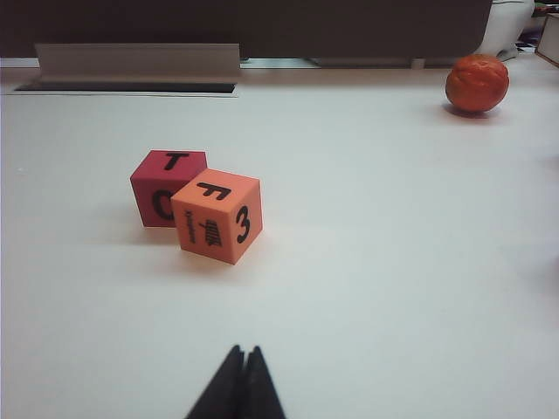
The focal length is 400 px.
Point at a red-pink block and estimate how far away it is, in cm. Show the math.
Position in the image: (162, 185)
Endpoints: (142, 219), (180, 151)
Size in the image = √((180 − 142)² + (219 − 151)²) = 78 px
Actual size ≈ 6.9 cm
Distance from the camera = focal length × actual size / size in the image = 400 × 6.9 / 78 = 35.4 cm
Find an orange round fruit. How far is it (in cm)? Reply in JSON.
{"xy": [477, 83], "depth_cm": 50.6}
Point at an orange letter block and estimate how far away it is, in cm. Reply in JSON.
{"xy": [217, 216], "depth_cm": 28.9}
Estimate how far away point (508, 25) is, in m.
0.707
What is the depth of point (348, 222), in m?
0.354
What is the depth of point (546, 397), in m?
0.219
